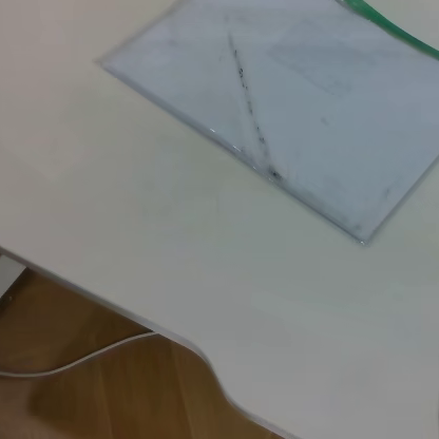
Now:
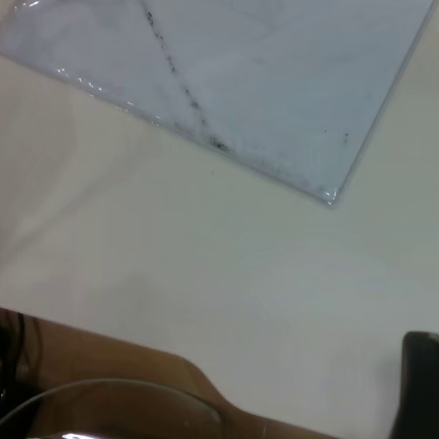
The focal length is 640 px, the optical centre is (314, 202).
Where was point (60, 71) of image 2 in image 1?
[154, 92]
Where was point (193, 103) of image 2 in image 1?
[261, 138]
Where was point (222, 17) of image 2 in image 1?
[300, 84]
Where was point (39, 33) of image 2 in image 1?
[145, 62]
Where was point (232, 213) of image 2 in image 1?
[273, 229]
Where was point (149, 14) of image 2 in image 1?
[241, 69]
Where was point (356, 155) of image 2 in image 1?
[393, 208]
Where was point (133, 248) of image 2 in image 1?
[176, 238]
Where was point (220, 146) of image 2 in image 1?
[275, 174]
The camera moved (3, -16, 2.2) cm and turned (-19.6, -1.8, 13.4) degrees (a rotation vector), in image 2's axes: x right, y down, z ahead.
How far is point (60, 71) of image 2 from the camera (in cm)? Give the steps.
In image 1: (154, 92)
Lens distortion: small
With the camera's turn undone = (154, 92) rotated by (19.6, 1.8, -13.4) degrees = (107, -108)
Disparity in y = -108 - 71 = -179 px
Pixels from centre = -108 - 202 = -310 px
Depth = (focal length × move down - pixels from centre × move ahead) / disparity = (640 × (-16) - (-310) × 2.2) / (-179) = (-10240 - (-682)) / (-179) = -9558 / (-179) = 53.4 cm
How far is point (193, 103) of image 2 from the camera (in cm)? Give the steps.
In image 1: (261, 138)
Lens distortion: small
With the camera's turn undone = (261, 138) rotated by (19.6, 1.8, -13.4) degrees = (235, -84)
Disparity in y = -84 - 103 = -187 px
Pixels from centre = -84 - 202 = -286 px
Depth = (focal length × move down - pixels from centre × move ahead) / disparity = (640 × (-16) - (-286) × 2.2) / (-187) = (-10240 - (-629.2)) / (-187) = -9610.8 / (-187) = 51.4 cm
